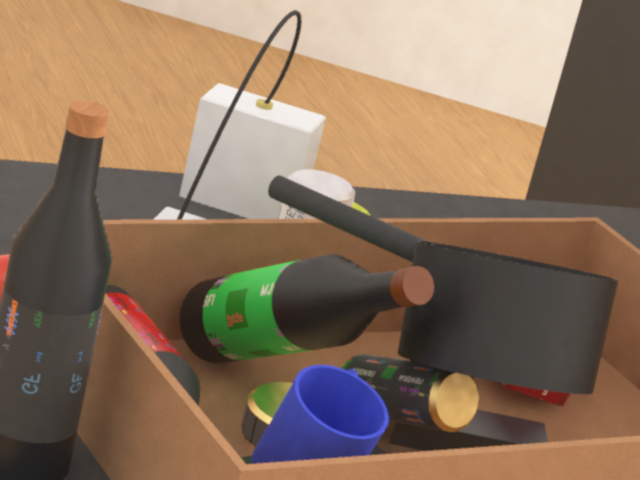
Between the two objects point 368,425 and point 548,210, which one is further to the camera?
point 548,210

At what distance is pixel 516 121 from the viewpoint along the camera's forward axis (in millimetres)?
4775

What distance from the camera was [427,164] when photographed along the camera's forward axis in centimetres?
438.5

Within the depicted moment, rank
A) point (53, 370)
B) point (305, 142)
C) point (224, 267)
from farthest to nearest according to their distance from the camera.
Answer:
point (305, 142), point (224, 267), point (53, 370)

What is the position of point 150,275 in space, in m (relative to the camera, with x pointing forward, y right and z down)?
(1.830, -0.149, 0.031)

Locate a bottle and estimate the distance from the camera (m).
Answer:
(293, 307), 1.686 m

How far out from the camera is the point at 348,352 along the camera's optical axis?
1.93m

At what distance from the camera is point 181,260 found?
72.38 inches

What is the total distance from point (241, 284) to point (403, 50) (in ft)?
10.13

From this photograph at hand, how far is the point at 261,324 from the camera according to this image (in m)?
1.73

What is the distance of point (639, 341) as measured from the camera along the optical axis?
1999mm

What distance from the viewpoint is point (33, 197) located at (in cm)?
210.0

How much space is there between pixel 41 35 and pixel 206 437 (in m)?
3.19

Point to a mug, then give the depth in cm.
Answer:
(334, 408), 162.7 cm

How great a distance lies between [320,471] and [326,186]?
1.742 ft

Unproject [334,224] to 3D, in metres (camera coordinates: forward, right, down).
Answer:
(1.810, 0.013, -0.013)

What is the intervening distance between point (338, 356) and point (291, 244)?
0.12 meters

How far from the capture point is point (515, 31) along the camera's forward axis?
15.505ft

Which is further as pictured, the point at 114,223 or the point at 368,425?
the point at 114,223
